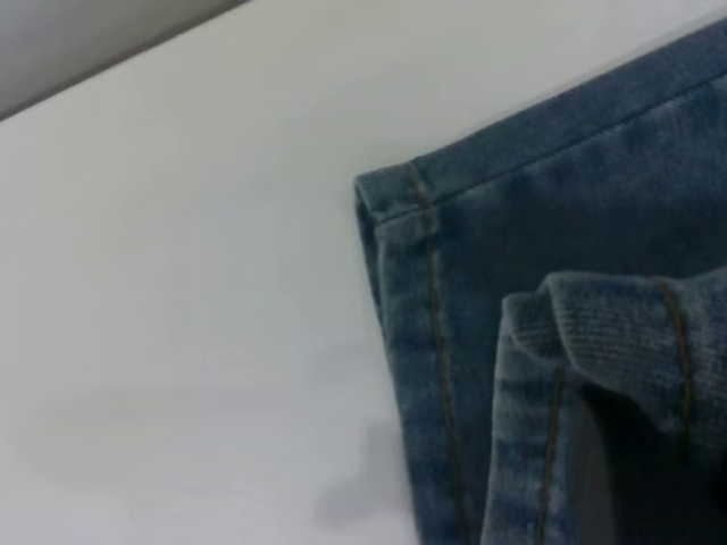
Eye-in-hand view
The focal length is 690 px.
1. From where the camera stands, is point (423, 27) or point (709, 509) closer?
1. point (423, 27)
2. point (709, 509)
2. point (709, 509)
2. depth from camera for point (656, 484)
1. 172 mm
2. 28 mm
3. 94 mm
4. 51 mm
3. 94 mm
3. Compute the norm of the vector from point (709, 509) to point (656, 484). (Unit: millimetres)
7 mm
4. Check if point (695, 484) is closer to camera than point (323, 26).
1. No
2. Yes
2. Yes
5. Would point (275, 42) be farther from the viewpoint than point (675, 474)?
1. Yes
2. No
1. Yes
